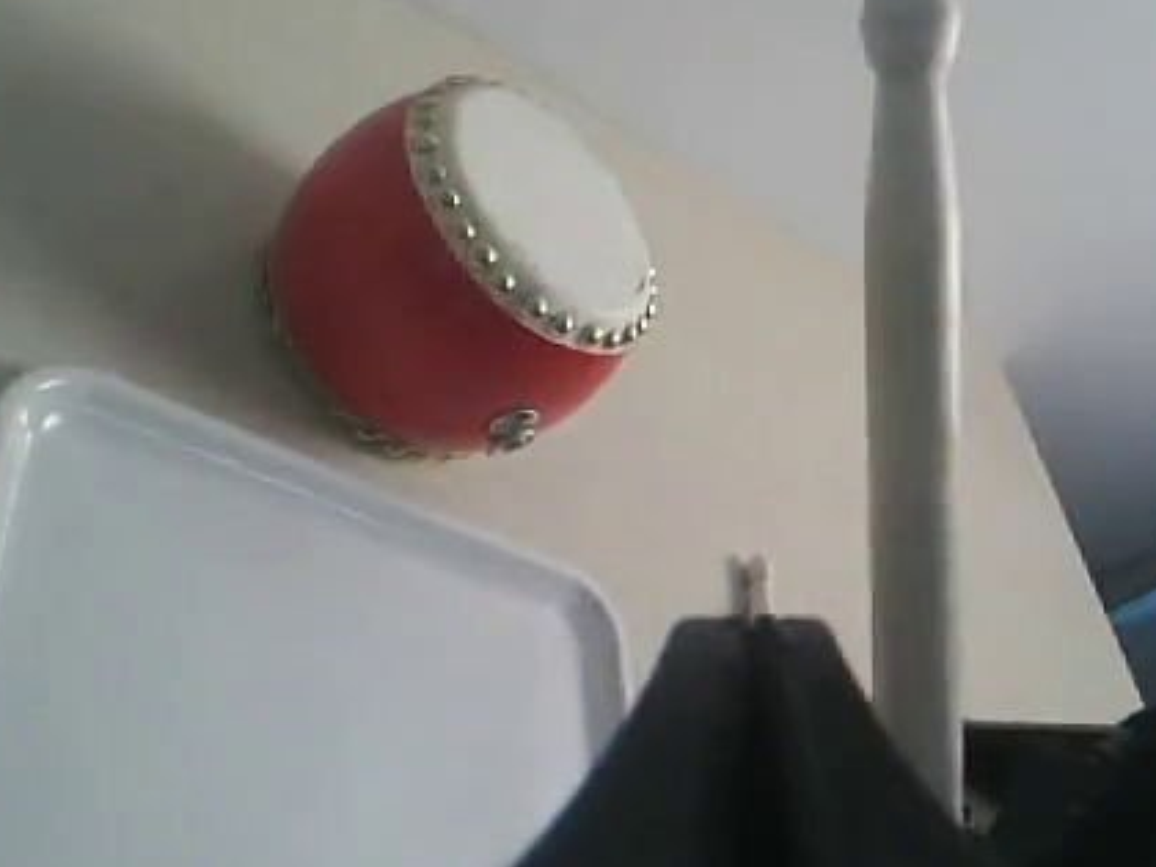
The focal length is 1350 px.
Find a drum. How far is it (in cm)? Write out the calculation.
Pixel: (458, 257)
Endpoints: (353, 127), (564, 416)
Size in pixels = sqrt((564 - 353)**2 + (416 - 127)**2) = 358 px
Actual size ~ 13.2 cm
Distance from the camera = focal length * actual size / size in pixels = 1350 * 13.2 / 358 = 49.8 cm
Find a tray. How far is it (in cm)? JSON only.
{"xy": [249, 716], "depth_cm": 42.3}
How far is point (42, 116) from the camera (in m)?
0.488
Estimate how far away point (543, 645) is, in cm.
53.7
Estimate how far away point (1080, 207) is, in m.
1.006
